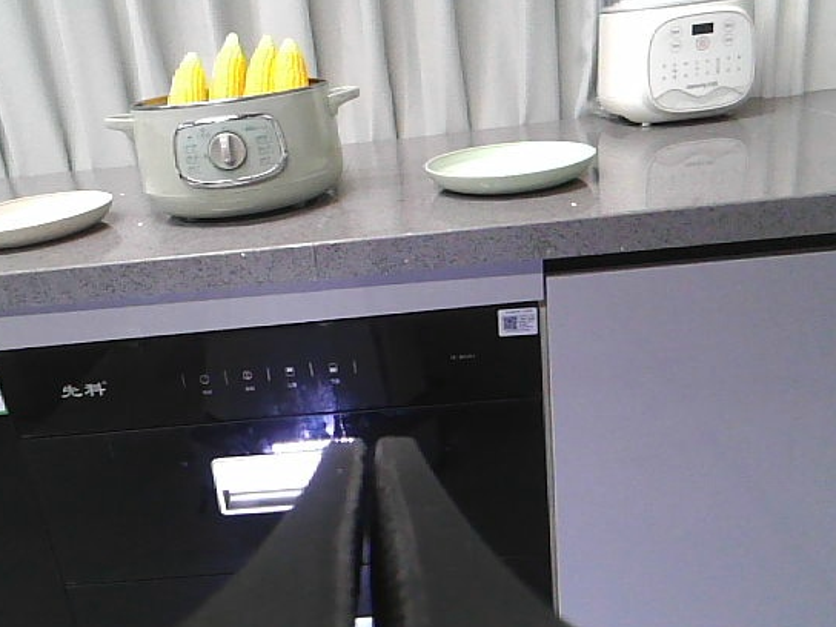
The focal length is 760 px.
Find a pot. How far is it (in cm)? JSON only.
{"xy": [251, 152], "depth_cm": 82.1}
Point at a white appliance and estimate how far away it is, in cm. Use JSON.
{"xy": [676, 17], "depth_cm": 105.8}
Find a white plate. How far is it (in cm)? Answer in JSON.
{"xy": [500, 160], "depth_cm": 97.7}
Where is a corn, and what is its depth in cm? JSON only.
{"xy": [229, 60], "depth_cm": 98.7}
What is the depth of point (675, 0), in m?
1.059
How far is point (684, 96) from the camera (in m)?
1.095
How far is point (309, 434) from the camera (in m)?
0.849
